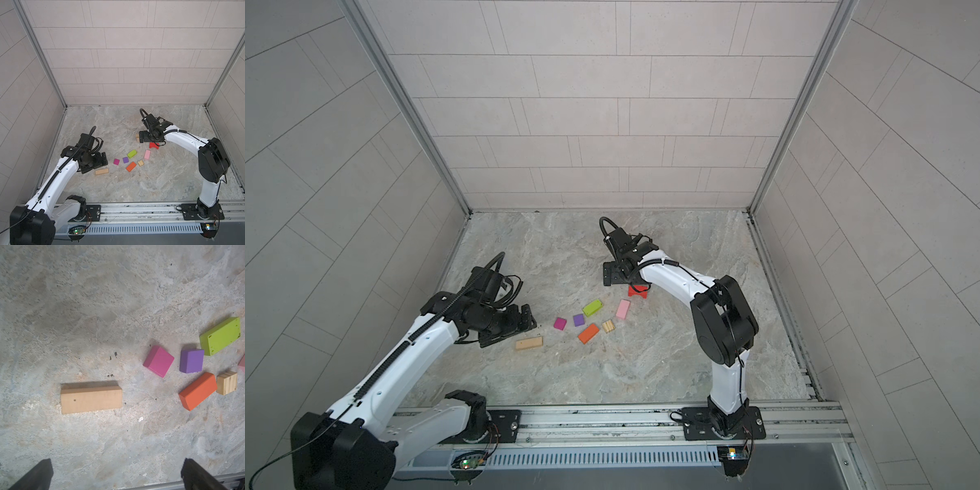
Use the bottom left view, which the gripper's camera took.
Please tell me the depth of the magenta cube seen at [158, 361] as seen from the camera.
(a) 61 cm
(b) 19 cm
(c) 108 cm
(d) 34 cm
Answer:
b
right shift needed to reach the magenta cube seen at [158, 361]?
(a) Yes
(b) No
Answer:
a
Please report the up or down distance, in the wrist camera image, between the gripper's pointing line and the magenta cube seen at [158, 361].
(a) 3 cm down
(b) 3 cm up
Answer:
b
